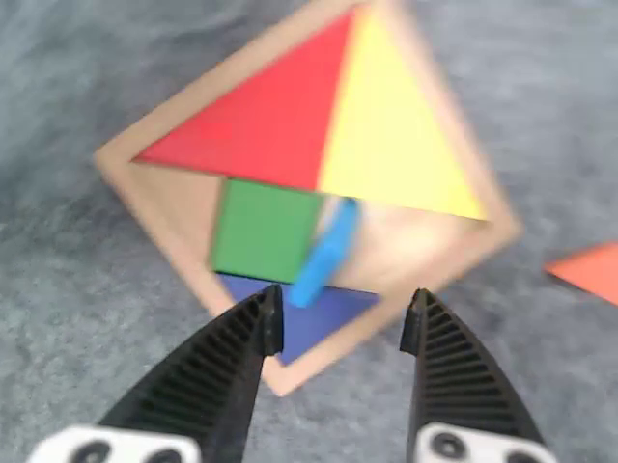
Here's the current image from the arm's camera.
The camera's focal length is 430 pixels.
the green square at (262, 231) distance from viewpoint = 16.7 cm
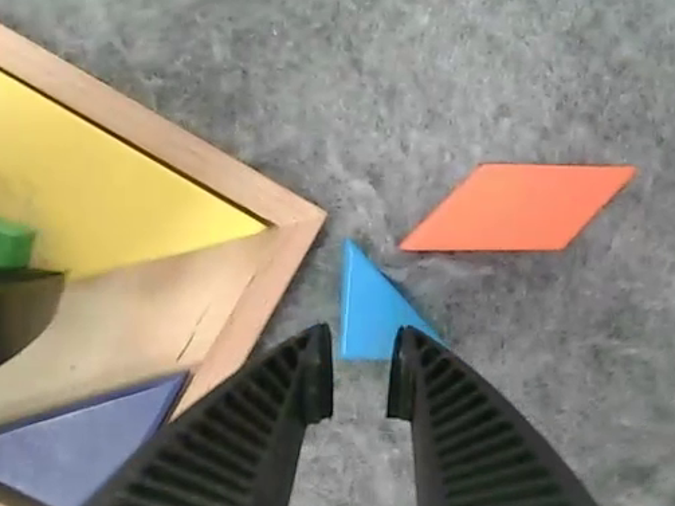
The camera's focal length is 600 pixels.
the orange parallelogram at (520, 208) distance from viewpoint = 17.4 cm
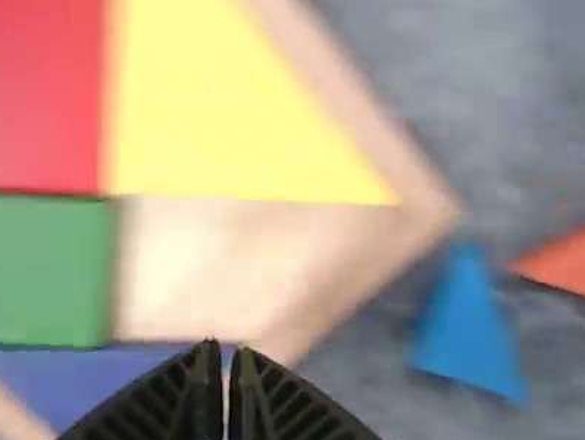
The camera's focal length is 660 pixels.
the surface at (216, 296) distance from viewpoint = 16.7 cm
